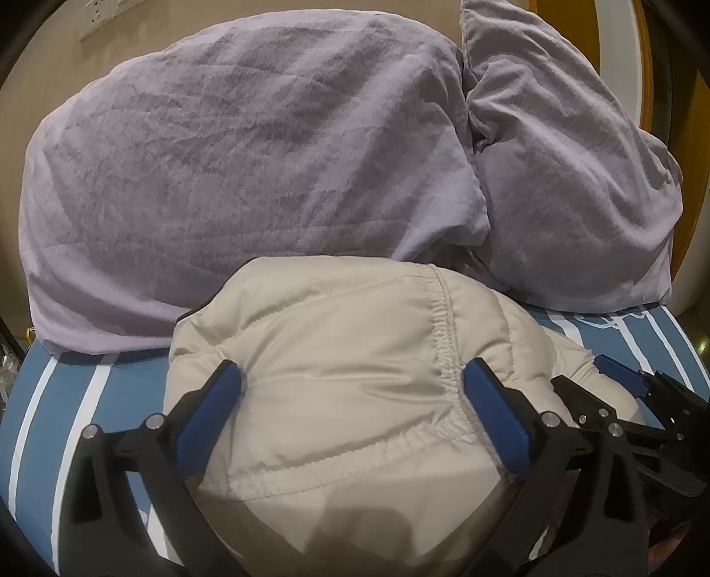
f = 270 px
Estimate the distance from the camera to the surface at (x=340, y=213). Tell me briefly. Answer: Roughly 0.196 meters.
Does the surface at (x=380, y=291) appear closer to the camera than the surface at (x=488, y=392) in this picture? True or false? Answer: false
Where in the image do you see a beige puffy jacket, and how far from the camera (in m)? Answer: (x=337, y=355), 0.109 meters
